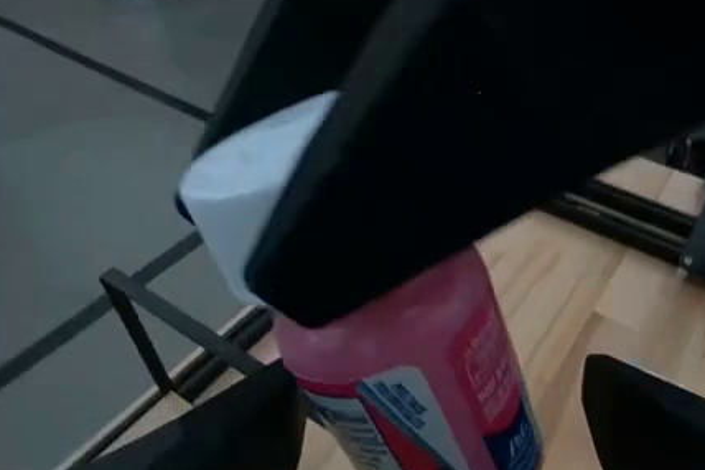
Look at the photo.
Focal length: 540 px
In the camera's picture, would you move the gripper up or down to point at the white cap at (x=247, y=187)?
up
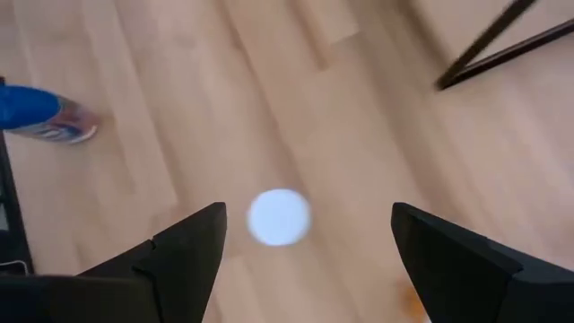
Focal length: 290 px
In the camera's picture, would you move the gripper up or down to point at the white-capped bottle at (x=279, y=216)?
down
